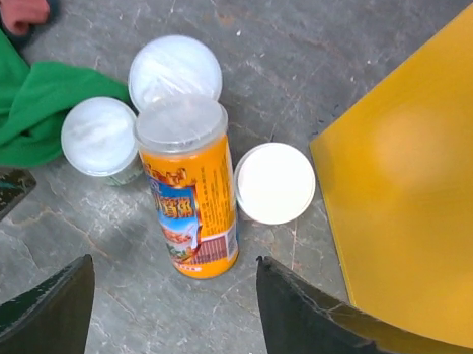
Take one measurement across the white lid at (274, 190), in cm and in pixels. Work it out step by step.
Physical size ≈ 6.6 cm
Edges: (274, 143), (274, 224)
Apparent size = 224 - 143 = 81 px
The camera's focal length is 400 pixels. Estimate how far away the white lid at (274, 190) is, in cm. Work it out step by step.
Depth = focal length * physical size / apparent size = 400 * 6.6 / 81 = 32.6 cm
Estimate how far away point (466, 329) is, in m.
0.212
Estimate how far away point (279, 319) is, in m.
0.117
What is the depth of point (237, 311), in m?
0.386
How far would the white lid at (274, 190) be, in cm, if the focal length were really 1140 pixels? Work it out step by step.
Depth = focal length * physical size / apparent size = 1140 * 6.6 / 81 = 92.9 cm
